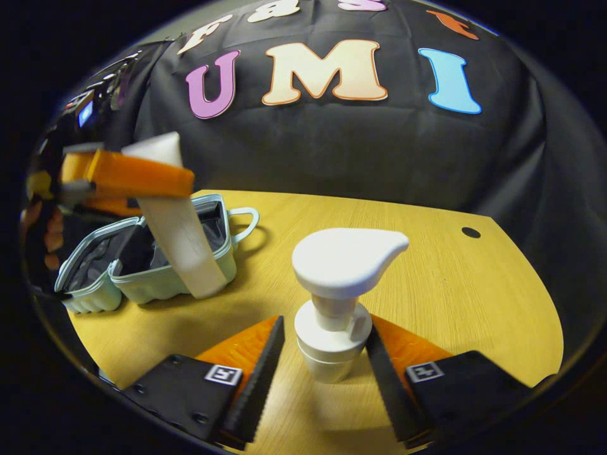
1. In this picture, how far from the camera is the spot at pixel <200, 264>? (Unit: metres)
0.148 metres from the camera.
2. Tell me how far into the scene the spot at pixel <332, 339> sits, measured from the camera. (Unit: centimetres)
About 10.0 centimetres from the camera.
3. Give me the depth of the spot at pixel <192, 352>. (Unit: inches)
It's roughly 7.8 inches from the lens.
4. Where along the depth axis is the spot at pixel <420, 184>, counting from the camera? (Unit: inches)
It's about 20.9 inches away.
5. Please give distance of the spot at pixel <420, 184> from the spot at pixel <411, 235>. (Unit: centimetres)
Somewhere around 22.9 centimetres.
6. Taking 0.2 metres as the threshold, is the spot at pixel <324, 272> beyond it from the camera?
No
